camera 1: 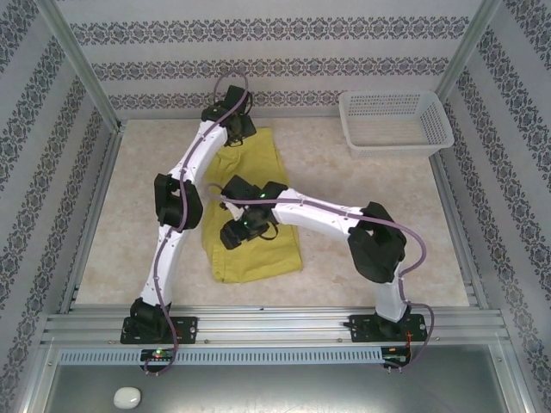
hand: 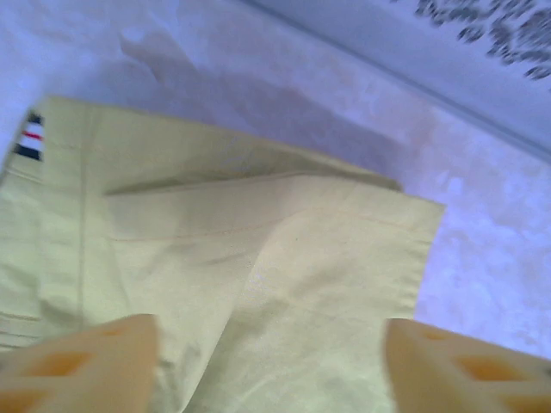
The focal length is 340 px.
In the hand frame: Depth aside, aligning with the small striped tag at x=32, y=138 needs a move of 11.4 centimetres to the left and 3.3 centimetres up.
